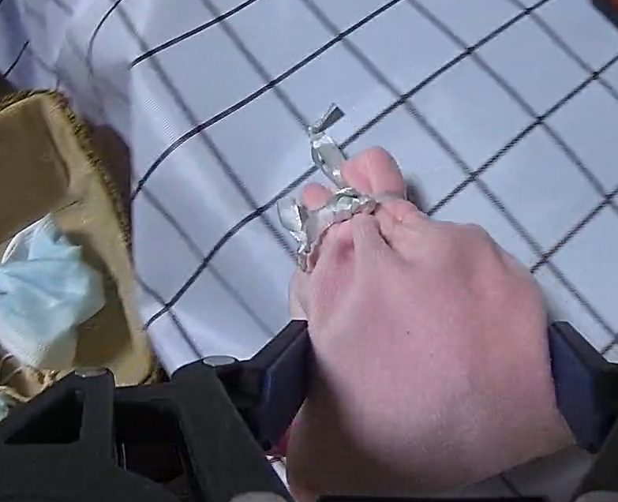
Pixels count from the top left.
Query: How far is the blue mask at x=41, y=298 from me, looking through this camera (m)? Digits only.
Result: 0.305
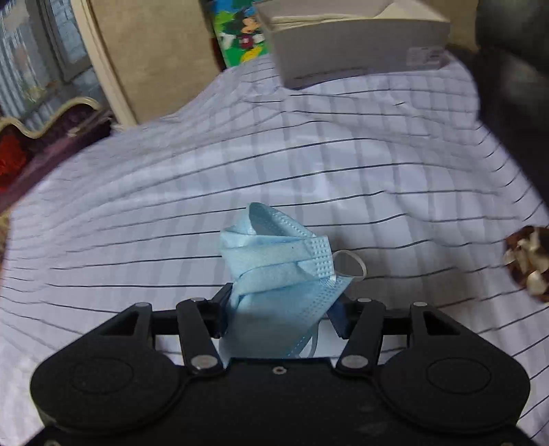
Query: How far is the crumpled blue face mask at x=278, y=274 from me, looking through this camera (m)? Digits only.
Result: 0.115
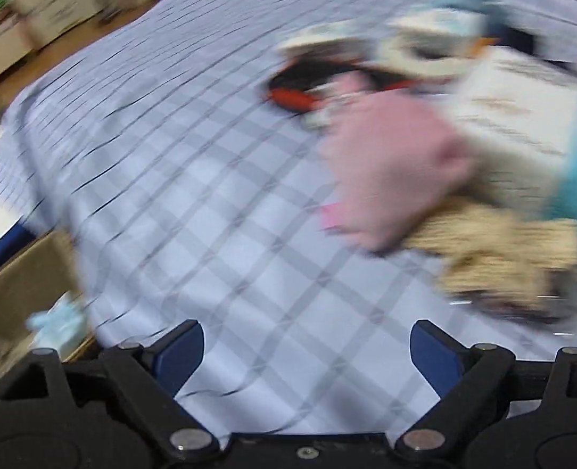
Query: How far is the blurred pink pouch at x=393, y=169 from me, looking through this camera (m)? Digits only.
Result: 0.201
